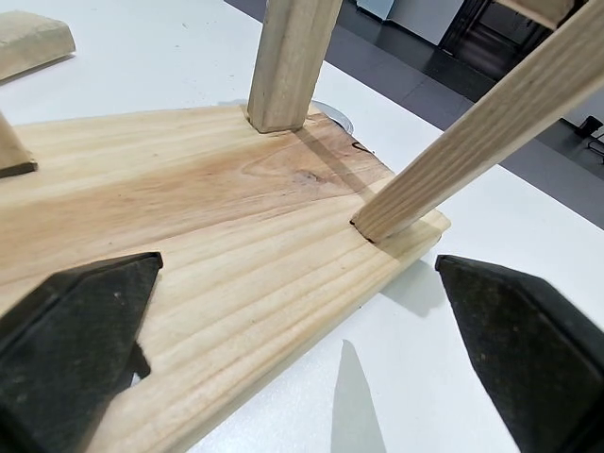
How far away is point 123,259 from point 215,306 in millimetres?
33

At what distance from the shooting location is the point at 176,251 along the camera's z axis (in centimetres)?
10.9

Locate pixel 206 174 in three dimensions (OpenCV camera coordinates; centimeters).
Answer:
(-4.6, -3.4, 14.0)

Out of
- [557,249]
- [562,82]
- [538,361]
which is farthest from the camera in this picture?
[557,249]

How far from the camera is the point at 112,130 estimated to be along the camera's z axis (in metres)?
0.14

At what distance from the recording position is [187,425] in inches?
3.03

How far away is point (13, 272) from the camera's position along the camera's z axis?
8.9cm

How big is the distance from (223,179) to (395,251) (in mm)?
93

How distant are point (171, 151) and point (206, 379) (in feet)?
0.36

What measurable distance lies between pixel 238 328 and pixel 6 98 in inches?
7.67

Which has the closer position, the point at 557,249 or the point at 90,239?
the point at 90,239

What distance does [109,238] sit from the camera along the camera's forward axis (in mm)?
105

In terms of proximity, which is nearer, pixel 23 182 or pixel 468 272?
pixel 468 272

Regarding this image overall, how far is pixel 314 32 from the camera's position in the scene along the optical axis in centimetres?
15.3

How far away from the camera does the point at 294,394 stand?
0.11m

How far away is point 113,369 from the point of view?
0.232 feet

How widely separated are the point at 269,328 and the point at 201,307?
0.080ft

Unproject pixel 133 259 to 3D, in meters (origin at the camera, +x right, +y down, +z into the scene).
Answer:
(-0.047, 0.004, 0.081)

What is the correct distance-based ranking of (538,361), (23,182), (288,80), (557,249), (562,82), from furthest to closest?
(557,249) > (288,80) > (23,182) > (562,82) > (538,361)

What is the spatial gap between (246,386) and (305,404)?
0.111 ft

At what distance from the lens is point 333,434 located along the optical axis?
0.11 metres

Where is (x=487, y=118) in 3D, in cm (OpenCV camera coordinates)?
(6.1, -4.1, 9.3)
